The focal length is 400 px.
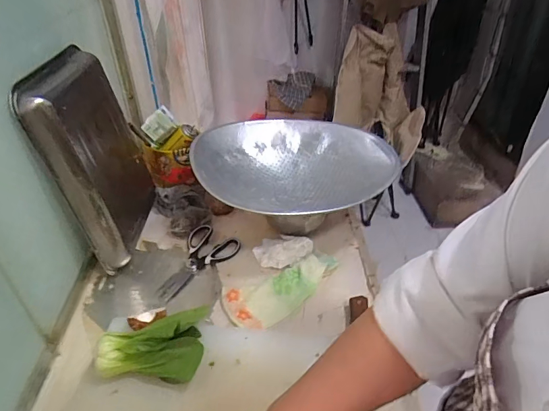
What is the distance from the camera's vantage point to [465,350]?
328 millimetres

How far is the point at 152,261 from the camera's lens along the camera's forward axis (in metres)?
0.78

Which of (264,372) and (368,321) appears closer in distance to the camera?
(368,321)

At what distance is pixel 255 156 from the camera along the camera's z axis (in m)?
0.91

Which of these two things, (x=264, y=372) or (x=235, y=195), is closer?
(x=264, y=372)

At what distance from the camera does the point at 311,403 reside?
1.186 ft

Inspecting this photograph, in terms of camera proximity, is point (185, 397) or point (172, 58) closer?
point (185, 397)

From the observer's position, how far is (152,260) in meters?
0.78

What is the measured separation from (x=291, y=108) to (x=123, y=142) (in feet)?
4.38

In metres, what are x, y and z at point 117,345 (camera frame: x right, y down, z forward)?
(-0.214, 0.192, 0.548)

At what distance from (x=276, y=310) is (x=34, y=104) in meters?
0.48

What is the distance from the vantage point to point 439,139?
2151 mm

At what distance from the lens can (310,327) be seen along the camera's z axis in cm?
66.6

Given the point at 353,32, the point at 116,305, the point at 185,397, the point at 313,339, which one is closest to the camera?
the point at 185,397

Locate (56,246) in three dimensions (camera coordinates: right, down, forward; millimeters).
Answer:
(-332, 63, 617)

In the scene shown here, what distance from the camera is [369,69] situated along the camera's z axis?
175.8 centimetres

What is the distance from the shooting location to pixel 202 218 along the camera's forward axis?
0.84m

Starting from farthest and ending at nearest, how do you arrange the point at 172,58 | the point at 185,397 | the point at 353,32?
the point at 353,32
the point at 172,58
the point at 185,397

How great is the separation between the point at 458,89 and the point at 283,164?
1.51m

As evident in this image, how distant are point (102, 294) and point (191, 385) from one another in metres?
0.28

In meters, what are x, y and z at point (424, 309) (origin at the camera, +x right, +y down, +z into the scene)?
(0.130, 0.090, 0.343)

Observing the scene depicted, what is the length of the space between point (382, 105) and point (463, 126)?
511 mm

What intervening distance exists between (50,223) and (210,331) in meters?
0.29
